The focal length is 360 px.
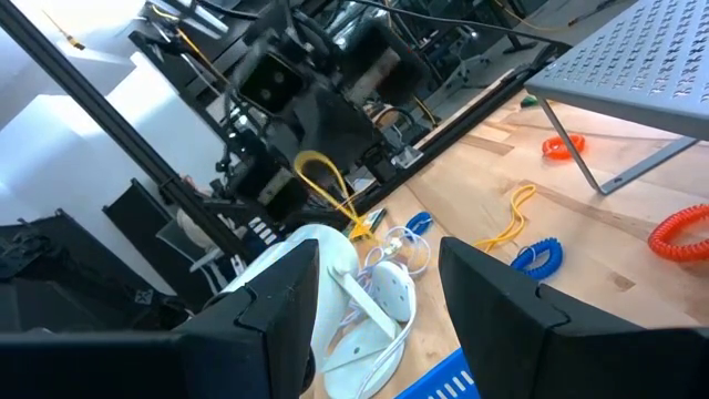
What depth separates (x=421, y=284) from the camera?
1.441 feet

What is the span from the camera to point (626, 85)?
0.211 m

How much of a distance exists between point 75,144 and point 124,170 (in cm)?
44.3

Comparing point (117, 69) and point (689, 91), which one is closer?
point (689, 91)

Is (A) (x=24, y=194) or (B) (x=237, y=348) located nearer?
(B) (x=237, y=348)

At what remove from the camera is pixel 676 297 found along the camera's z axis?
0.235 meters

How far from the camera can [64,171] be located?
3.266 metres

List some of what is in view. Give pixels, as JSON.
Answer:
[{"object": "tan rubber band", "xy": [325, 181]}]

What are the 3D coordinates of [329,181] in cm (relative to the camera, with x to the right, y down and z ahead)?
(-1.6, -1.2, 24.4)

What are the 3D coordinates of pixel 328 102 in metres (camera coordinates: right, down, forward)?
(-0.018, -0.070, 0.260)

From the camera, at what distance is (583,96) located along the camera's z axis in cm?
24.2

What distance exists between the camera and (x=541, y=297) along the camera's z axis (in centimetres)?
6.7

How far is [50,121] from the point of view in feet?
10.492

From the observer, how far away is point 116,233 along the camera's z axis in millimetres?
3482

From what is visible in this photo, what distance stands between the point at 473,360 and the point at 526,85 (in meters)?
0.317

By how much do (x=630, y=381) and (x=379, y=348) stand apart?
14.60 inches

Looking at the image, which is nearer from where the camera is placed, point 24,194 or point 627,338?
point 627,338

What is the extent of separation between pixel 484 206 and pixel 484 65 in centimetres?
377.8
